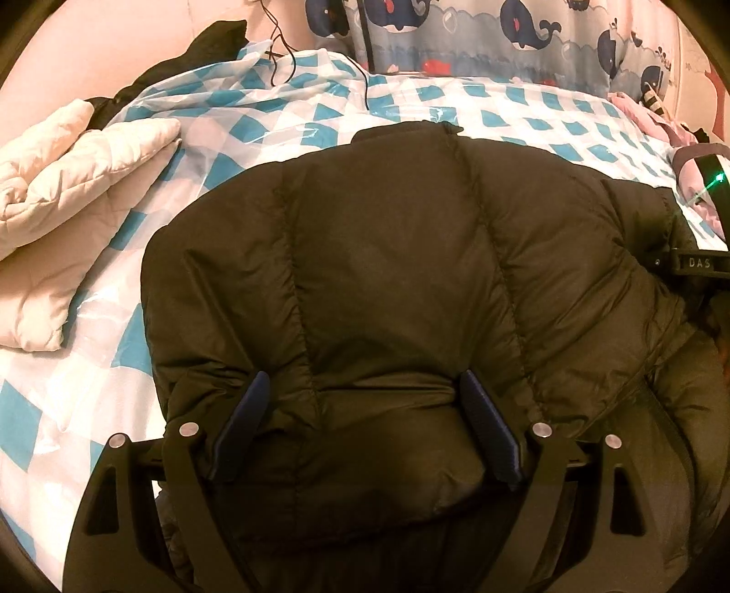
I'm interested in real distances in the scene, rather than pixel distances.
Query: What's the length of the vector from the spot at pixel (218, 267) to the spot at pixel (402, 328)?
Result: Just about 8.5 centimetres.
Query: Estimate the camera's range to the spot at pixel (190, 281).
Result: 11.3 centimetres.
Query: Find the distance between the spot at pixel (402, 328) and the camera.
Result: The camera is 11.3 centimetres from the spot at pixel (402, 328).
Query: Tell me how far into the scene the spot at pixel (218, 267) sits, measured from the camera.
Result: Somewhere near 11.7 centimetres.
